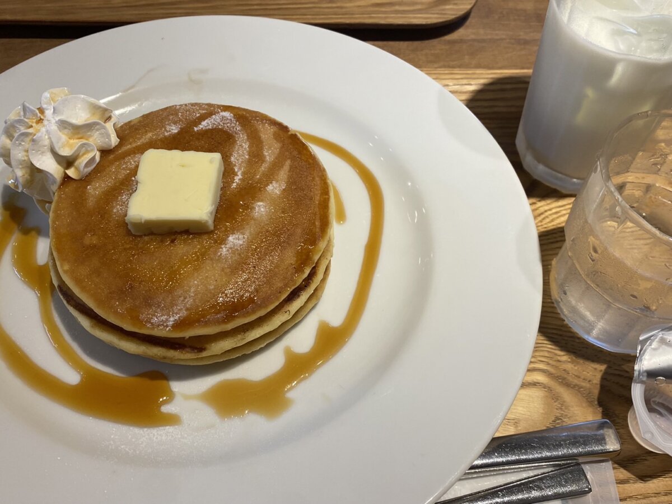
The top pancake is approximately 121 mm in width.
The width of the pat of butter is 41 mm.
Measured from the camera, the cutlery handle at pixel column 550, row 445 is 288 mm away.
